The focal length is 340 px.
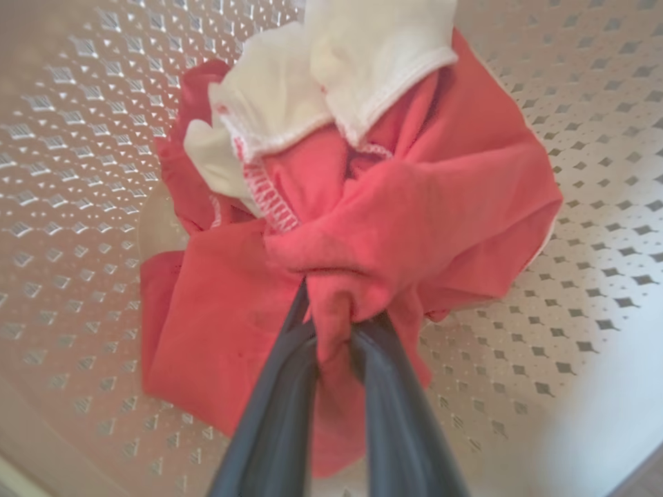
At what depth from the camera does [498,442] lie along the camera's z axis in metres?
0.141

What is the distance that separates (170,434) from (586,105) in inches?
10.31

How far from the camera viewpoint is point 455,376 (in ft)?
0.591

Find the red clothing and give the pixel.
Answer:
[434,214]

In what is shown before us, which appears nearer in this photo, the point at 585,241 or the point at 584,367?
the point at 584,367

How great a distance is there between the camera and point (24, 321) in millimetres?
143

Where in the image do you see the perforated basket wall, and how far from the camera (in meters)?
(634, 208), 0.149 meters

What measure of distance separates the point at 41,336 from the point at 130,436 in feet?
0.195

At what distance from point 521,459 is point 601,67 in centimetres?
16.9

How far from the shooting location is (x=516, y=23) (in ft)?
0.503

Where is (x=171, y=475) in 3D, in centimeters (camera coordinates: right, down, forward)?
(-7.3, 10.5, 15.9)

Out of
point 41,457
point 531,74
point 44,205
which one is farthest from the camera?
point 531,74

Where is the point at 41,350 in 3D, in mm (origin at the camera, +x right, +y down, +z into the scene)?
(-123, 43, 147)

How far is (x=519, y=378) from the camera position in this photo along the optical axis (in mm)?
153

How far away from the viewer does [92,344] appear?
17.2 cm

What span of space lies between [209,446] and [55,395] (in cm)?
7.7

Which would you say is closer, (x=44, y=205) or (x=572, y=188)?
(x=44, y=205)

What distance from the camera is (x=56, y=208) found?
0.502ft

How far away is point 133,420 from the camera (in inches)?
6.51
